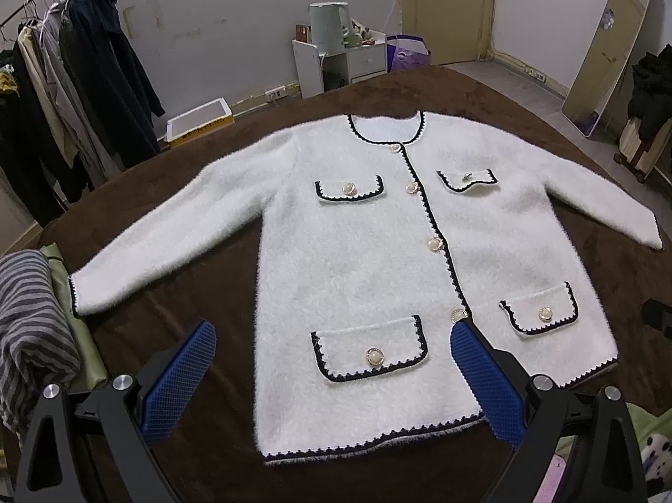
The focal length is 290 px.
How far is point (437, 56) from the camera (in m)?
1.798
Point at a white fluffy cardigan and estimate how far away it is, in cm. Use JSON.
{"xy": [384, 239], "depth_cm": 39.9}
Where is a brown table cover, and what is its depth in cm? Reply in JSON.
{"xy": [450, 471], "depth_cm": 22.0}
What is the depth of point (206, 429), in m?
0.263
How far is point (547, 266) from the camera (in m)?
0.341
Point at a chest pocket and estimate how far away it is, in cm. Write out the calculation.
Position in the image: (363, 187)
Endpoints: (316, 193), (383, 186)
Size in the image = √((383 − 316)² + (193 − 186)²) = 67 px
Real size ≈ 10.8 cm
Distance = focal length × real size ÷ size in the image = 290 × 10.8 ÷ 67 = 46.7 cm
